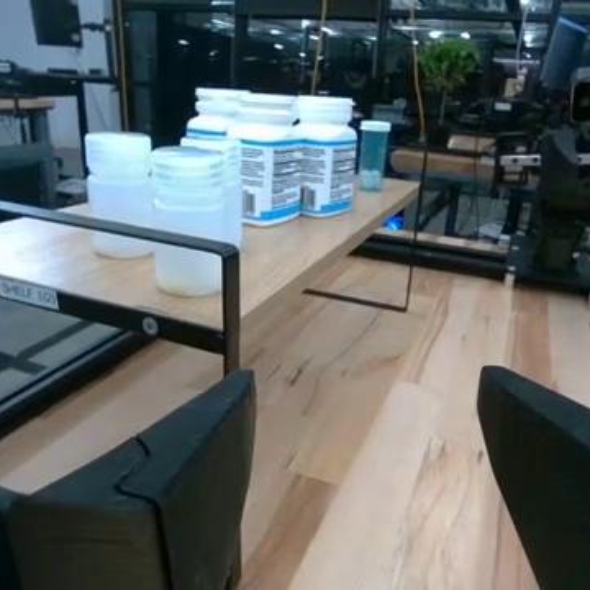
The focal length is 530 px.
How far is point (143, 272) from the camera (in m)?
0.259
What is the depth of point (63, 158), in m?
3.885
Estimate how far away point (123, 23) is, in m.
3.665
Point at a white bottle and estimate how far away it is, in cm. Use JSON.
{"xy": [325, 133], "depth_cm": 37.0}
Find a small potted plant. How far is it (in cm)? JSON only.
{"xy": [449, 59], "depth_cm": 236.8}
